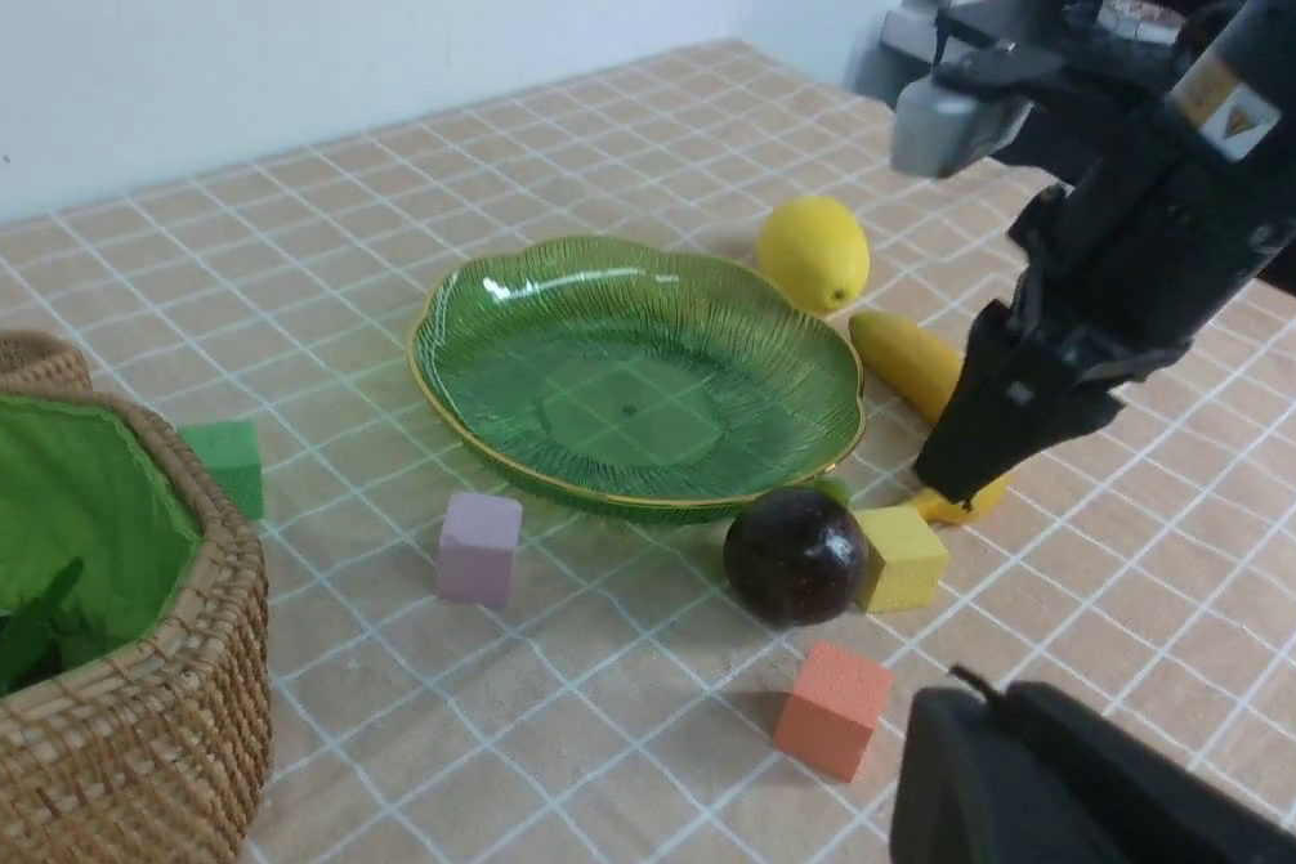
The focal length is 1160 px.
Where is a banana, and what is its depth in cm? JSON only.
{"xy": [907, 359], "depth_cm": 65.4}
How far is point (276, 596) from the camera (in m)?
0.510
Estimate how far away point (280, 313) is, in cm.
67.3
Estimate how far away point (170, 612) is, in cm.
34.4
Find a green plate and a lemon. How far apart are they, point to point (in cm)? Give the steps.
Green plate: at (629, 374), depth ≈ 65.8 cm
Lemon: at (813, 253), depth ≈ 70.1 cm
Difference in the image plane ≈ 13.8 cm
Depth difference = 70.1 − 65.8 = 4.3 cm
Total distance = √(difference in the image plane² + depth difference²) = √(13.8² + 4.3²) = 14.5 cm
